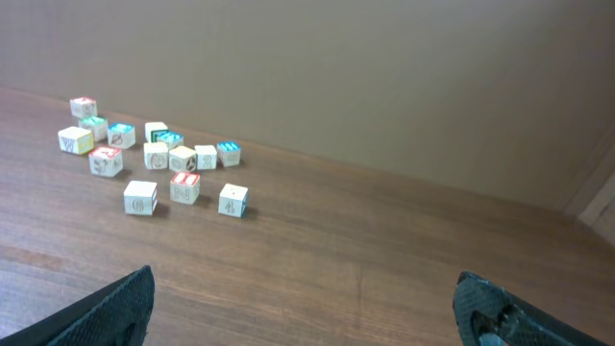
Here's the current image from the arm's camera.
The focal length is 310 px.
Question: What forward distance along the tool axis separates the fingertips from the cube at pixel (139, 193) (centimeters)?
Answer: 24.7 centimeters

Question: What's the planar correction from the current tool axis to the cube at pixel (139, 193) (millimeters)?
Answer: 195 millimeters left / 103 millimeters down

